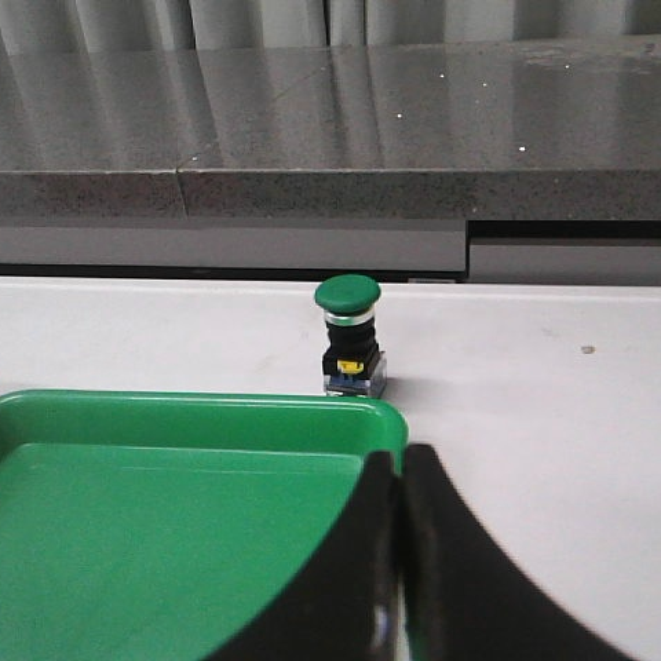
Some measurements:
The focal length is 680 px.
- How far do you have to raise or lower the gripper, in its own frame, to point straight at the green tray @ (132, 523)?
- Down: 5.8 in
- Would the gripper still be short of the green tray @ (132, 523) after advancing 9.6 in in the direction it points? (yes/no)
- No
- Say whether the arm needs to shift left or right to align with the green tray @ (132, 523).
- Left
